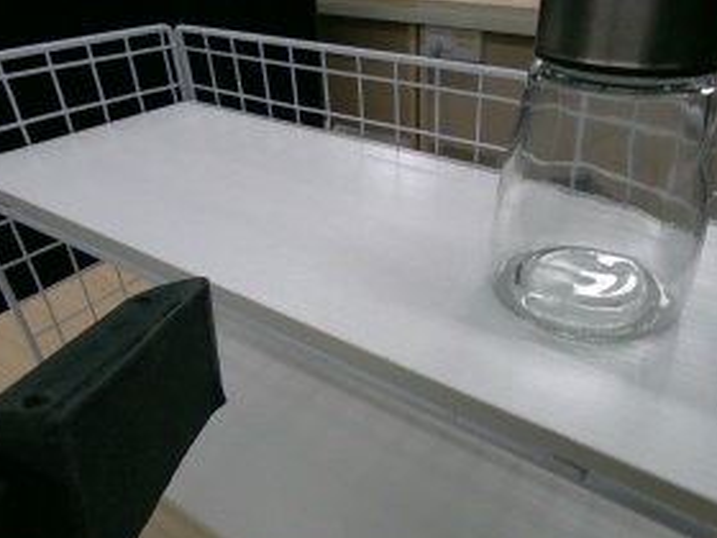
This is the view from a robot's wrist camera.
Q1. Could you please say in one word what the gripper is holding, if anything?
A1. Nothing

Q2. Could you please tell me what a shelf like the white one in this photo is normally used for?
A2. It is normally used for storing or displaying items.

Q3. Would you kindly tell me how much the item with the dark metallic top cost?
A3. I'm sorry, but I can't tell its price from the photo.

Q4. Does the jar at (608, 160) fall at a range of less than 10 inches from the camera?
A4. yes

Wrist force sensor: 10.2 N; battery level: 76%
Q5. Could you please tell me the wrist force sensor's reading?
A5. The wrist force sensor reads 10.2 N.

